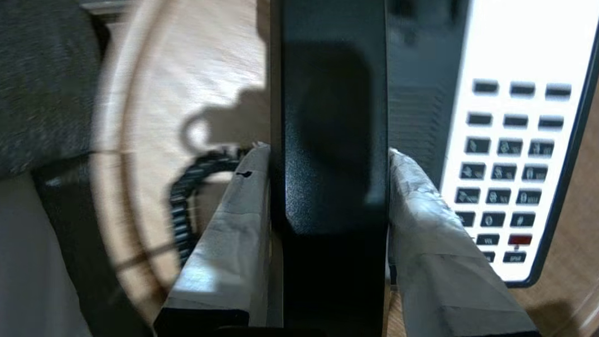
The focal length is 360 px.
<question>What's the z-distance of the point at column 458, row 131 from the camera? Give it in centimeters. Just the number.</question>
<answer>20</answer>
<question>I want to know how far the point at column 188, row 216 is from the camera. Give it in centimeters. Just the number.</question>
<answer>25</answer>
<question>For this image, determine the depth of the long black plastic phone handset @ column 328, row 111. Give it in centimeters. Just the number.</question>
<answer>9</answer>
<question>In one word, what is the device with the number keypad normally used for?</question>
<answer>Calling</answer>
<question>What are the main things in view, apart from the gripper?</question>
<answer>Telephone, handset, coiled cord, round wooden table, grey fabric</answer>
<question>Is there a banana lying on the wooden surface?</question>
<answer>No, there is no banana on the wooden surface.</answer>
